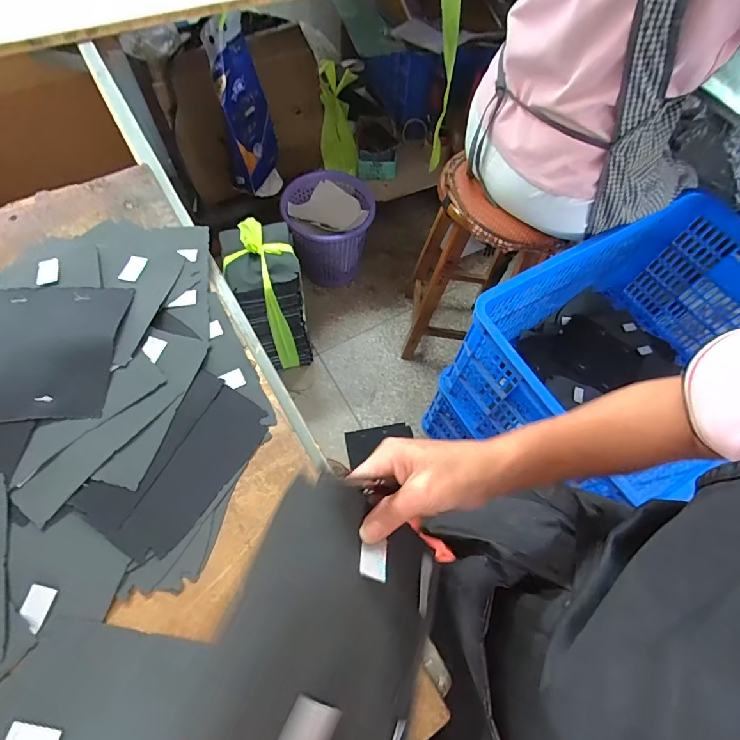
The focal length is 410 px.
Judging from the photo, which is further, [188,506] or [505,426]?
[505,426]

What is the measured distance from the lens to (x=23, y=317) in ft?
1.46

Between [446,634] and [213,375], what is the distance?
0.36m

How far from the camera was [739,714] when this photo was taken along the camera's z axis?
130mm

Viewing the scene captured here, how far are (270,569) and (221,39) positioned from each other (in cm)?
131.1

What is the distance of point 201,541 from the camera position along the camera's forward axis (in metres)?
0.37

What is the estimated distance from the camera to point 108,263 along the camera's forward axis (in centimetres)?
49.6

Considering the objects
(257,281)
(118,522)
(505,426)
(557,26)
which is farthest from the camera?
(257,281)

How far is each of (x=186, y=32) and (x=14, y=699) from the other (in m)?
1.90

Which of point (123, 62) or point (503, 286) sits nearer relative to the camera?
point (503, 286)

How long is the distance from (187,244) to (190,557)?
37.3cm

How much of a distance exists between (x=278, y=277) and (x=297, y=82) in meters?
1.01

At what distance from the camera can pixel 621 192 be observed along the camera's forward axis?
0.68 meters

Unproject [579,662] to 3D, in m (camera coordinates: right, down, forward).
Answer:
(0.112, 0.157, 0.219)

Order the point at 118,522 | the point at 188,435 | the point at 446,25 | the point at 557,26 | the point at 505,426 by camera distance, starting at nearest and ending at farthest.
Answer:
the point at 118,522 → the point at 188,435 → the point at 557,26 → the point at 505,426 → the point at 446,25

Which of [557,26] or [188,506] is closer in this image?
[188,506]

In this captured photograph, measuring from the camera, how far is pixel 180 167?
1.47m

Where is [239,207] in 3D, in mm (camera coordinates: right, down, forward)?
(-515, -642, 1615)

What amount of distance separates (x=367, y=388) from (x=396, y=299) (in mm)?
372

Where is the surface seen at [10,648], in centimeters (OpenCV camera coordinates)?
(-28.3, 21.9, 32.2)

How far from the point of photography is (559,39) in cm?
60.1

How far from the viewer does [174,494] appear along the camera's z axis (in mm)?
381

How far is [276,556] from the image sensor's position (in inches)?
9.59
